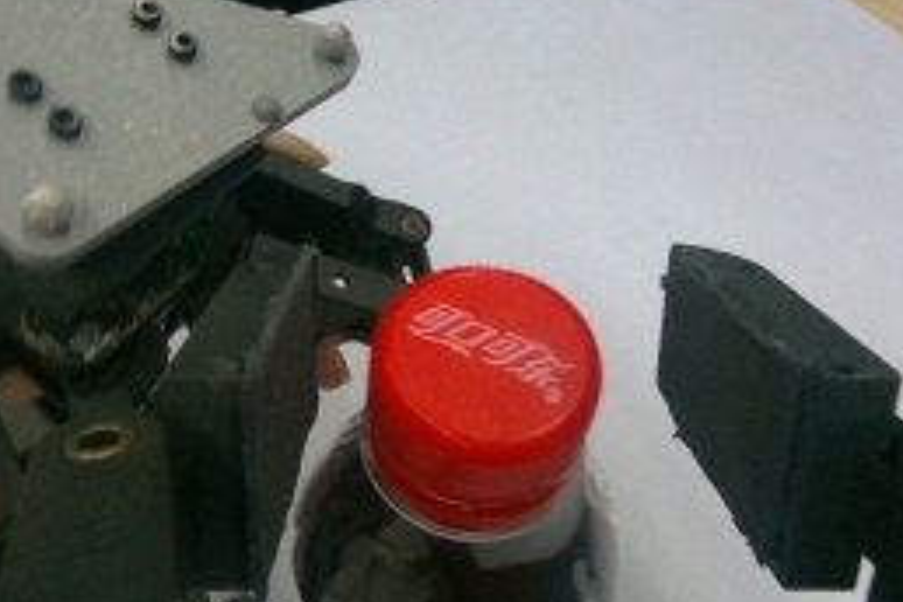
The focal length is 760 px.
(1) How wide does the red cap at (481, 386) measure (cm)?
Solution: 2.7 cm
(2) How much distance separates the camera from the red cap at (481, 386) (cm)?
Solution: 8.7 cm
